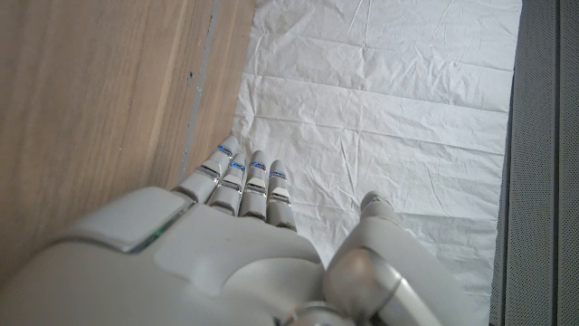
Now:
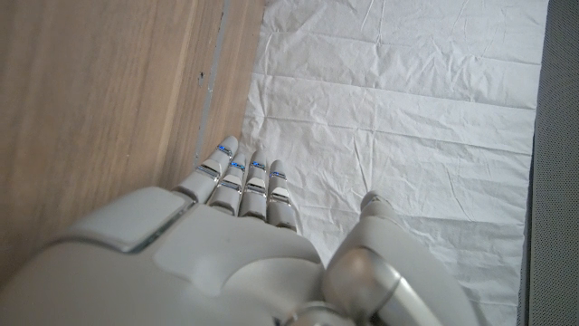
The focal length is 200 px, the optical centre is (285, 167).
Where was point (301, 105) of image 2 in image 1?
[290, 105]
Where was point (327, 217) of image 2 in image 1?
[314, 214]
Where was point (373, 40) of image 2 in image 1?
[359, 44]
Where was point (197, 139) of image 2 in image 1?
[186, 135]
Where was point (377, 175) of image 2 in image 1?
[362, 173]
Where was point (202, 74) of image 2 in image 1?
[191, 74]
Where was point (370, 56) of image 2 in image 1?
[356, 59]
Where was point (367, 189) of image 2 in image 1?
[353, 187]
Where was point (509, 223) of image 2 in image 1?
[484, 218]
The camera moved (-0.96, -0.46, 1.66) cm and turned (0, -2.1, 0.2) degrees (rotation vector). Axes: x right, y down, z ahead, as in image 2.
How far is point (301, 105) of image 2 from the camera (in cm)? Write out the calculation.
In image 1: (290, 105)
Lens distortion: small
Corrected for the turn = (290, 105) rotated by (0, 2.1, -0.2) degrees = (297, 105)
Shift in x = 297 - 301 = -4 px, too small to triangulate
Depth ≈ 53.5 cm
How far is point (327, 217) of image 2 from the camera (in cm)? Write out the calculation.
In image 1: (314, 214)
Lens distortion: small
Corrected for the turn = (314, 214) rotated by (0, 2.1, -0.2) degrees = (322, 214)
Shift in x = 322 - 327 = -5 px, too small to triangulate
Depth ≈ 51.2 cm
